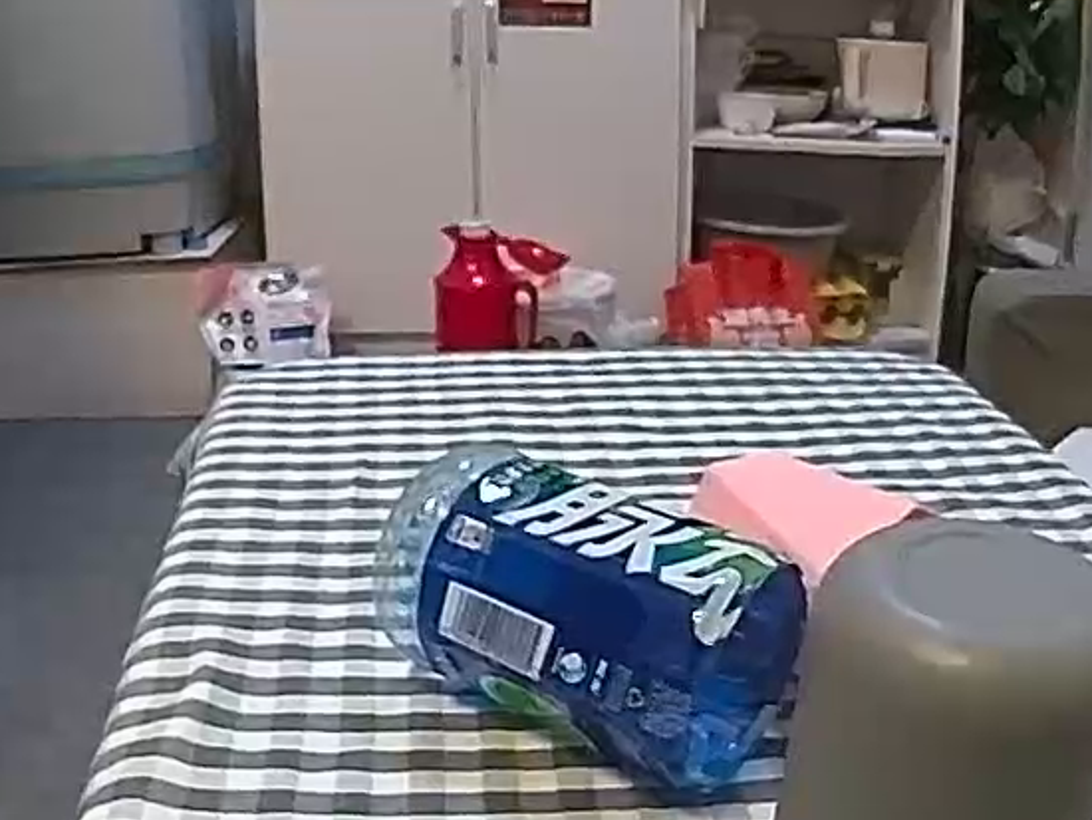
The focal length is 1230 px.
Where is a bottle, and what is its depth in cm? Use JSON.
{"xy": [572, 600], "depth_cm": 31.1}
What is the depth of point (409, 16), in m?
1.847
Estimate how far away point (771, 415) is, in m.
0.564
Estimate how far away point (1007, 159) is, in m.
2.053
